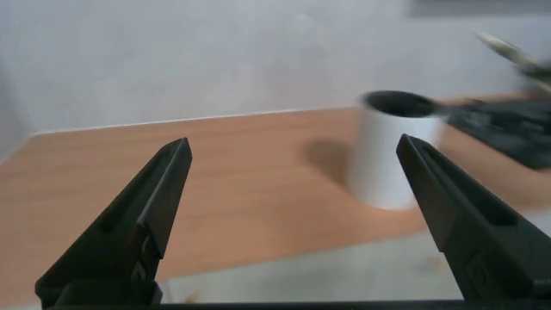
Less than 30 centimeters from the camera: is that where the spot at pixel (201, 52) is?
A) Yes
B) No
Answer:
B
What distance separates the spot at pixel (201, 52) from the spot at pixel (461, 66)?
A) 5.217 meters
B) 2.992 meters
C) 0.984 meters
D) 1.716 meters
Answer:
C
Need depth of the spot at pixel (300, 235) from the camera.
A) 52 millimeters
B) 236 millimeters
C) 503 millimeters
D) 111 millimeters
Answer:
C
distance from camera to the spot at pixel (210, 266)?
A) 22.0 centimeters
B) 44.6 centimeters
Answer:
B
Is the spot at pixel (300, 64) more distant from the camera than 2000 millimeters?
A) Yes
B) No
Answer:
B
